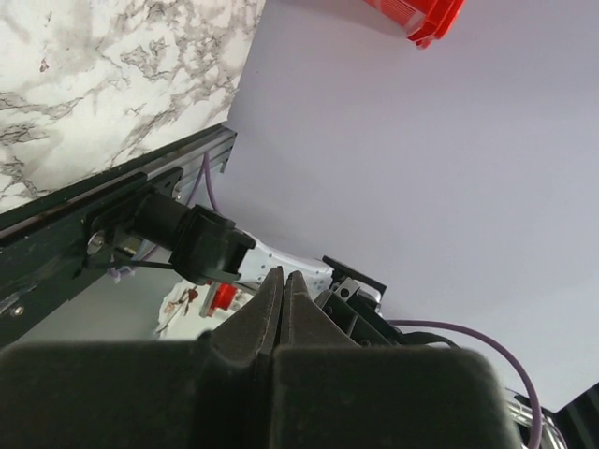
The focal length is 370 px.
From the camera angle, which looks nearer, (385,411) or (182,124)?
(385,411)

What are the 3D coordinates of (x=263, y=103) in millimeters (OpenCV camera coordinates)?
(-72, -235, 685)

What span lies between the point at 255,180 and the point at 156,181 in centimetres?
29.1

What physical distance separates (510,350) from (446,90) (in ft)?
1.921

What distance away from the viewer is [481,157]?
25.59 inches

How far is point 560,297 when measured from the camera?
2.409ft

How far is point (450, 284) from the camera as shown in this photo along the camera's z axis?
2.529ft

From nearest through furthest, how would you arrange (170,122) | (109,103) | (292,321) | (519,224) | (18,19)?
(292,321) → (18,19) → (109,103) → (170,122) → (519,224)

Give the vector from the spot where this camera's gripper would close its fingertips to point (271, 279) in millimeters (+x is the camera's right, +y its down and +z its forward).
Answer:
(-4, -1, -23)

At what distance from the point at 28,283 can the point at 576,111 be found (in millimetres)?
782

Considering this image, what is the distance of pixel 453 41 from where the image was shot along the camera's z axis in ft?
1.914

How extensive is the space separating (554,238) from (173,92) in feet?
2.303

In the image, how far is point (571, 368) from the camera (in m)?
0.800

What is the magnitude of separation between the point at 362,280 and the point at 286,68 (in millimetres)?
395

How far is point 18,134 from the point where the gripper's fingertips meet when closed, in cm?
22.8

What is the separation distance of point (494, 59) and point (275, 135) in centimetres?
39.2

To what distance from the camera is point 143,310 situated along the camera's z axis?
27.87 inches

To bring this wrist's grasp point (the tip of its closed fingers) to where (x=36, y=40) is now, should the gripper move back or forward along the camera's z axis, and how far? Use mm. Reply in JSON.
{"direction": "forward", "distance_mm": 78}

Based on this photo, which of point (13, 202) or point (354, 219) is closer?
point (13, 202)

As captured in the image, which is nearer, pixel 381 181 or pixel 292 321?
pixel 292 321

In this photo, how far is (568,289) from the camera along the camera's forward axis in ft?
2.372

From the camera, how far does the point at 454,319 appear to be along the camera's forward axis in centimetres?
80.5

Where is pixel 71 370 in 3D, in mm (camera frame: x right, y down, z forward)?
(-21, 13, 32)

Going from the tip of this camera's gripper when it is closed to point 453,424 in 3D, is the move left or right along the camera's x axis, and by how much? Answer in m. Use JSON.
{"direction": "right", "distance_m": 0.019}

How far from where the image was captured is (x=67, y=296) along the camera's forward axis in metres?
0.408

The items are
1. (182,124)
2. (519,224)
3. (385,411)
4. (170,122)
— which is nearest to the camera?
(385,411)

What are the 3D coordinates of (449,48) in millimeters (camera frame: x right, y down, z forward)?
(239, -293, 588)
